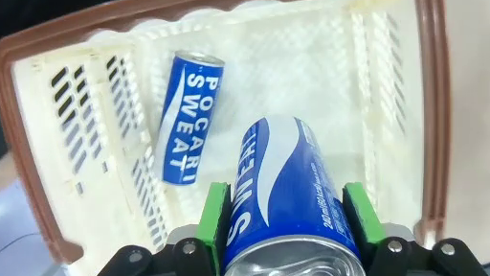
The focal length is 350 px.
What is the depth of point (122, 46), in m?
0.330
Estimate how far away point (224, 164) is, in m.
0.383
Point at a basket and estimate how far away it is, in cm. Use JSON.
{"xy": [334, 44], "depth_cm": 34.3}
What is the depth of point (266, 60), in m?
0.353
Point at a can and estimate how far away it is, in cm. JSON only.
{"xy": [196, 73], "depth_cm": 31.6}
